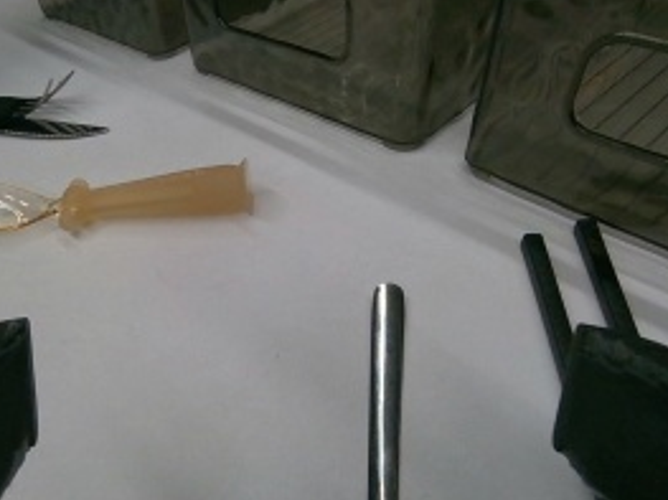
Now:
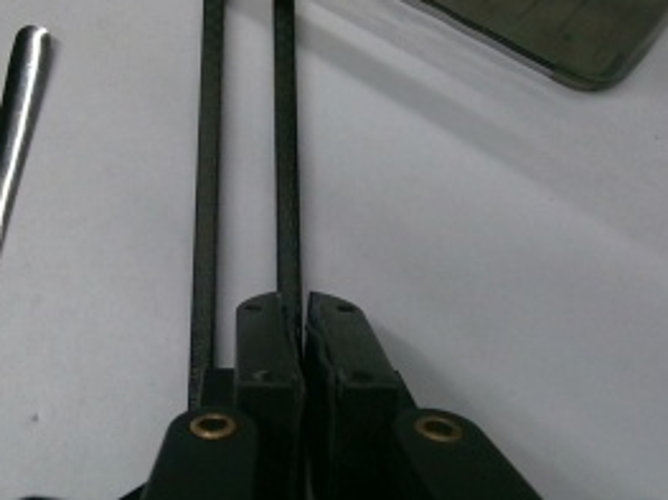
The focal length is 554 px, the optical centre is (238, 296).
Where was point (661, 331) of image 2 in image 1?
out of view
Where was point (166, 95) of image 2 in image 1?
[518, 349]
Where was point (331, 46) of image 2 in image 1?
[656, 314]
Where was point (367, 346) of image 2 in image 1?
on the gripper
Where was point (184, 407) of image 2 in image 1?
out of view
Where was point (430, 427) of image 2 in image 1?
on the gripper
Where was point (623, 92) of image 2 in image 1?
out of view
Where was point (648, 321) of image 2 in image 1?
out of view
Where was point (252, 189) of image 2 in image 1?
hidden
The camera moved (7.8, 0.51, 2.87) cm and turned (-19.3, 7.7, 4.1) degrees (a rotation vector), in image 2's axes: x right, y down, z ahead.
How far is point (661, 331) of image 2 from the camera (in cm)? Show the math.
Match in image 1: out of view, so can't triangulate
Depth by eye ≈ 10.8 cm
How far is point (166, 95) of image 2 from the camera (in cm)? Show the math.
Match in image 1: (518, 349)
Lens distortion: small
With the camera's turn undone = (518, 349) rotated by (19.3, -7.7, -4.1) degrees = (433, 144)
Disparity in x = 433 − 166 = 267 px
Pixels from centre = 433 − 238 = 195 px
Depth = (focal length × move right − pixels from centre × move ahead) / disparity = (554 × 7.8 − 195 × 2.87) / 267 = (4321.2 − 559.65) / 267 = 3761.55 / 267 = 14.1 cm
